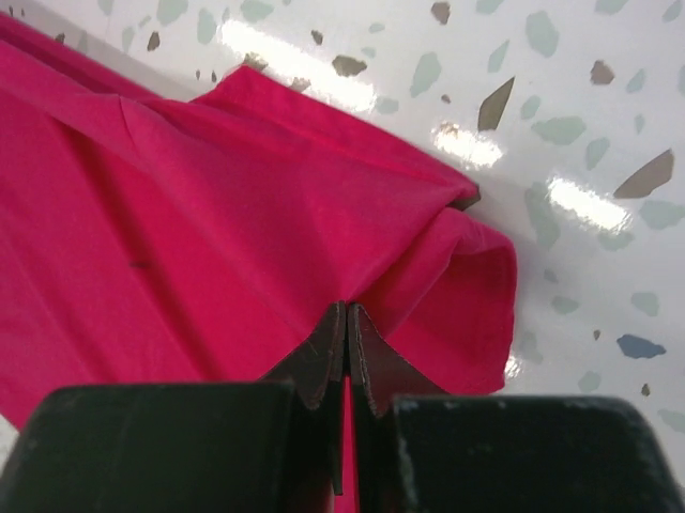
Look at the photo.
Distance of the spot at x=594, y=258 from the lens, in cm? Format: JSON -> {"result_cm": 19.8}
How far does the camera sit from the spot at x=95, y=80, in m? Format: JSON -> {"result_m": 0.272}
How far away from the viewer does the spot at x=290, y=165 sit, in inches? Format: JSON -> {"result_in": 9.2}
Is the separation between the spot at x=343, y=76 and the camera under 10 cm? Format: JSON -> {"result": false}
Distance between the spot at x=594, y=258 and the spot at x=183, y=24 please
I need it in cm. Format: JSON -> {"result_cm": 26.4}
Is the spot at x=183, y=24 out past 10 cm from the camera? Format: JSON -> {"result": true}
